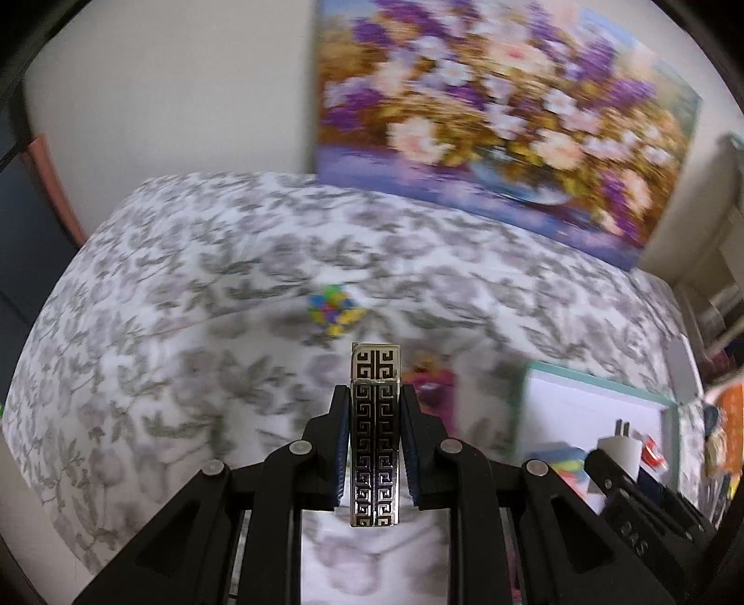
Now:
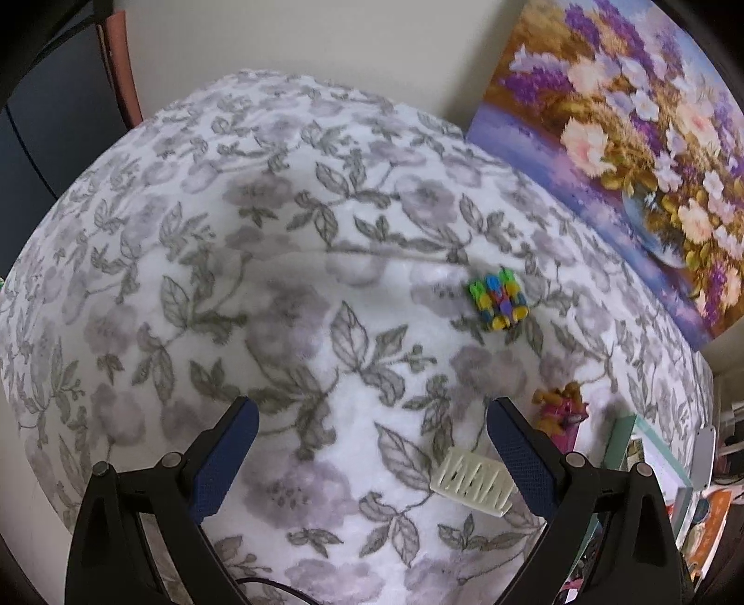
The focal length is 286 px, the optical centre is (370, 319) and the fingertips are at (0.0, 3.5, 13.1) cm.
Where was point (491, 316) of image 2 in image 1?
[327, 327]
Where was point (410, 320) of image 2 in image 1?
[270, 350]
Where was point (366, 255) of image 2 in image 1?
[232, 314]
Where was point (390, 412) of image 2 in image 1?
[265, 419]
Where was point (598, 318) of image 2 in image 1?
[461, 289]
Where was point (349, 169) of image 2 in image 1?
[224, 249]
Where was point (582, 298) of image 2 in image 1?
[436, 278]
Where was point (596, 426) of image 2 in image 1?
[486, 387]
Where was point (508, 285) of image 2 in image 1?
[330, 299]
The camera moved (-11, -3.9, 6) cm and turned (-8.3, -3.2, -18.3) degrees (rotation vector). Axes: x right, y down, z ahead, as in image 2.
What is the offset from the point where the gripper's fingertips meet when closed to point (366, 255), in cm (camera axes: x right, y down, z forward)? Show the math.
Match in image 1: (232, 314)
Lens distortion: too large to triangulate
Depth by eye ≈ 21.0 cm
Right of the camera = (x − centre x) × depth / focal length = (366 − 370) × 21.0 / 286 = -0.3 cm
Down from the camera = (y − centre y) × depth / focal length = (255 − 319) × 21.0 / 286 = -4.7 cm
From the fingertips = (right, down, depth) − fingertips = (-0.3, -4.7, 21.0) − (0.0, 3.5, 13.1) = (-0.3, -8.2, 7.9) cm
Between the fingers? no
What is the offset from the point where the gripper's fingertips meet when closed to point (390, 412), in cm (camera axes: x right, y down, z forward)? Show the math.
Match in image 1: (265, 419)
Lens distortion: too large to triangulate
Depth by eye ≈ 18.3 cm
Right of the camera ≈ 1.3 cm
Down from the camera ≈ 6.1 cm
From the fingertips = (right, down, depth) − fingertips = (1.3, 6.1, 18.3) − (0.0, 3.5, 13.1) = (1.3, 2.6, 5.2) cm
Between the fingers? no
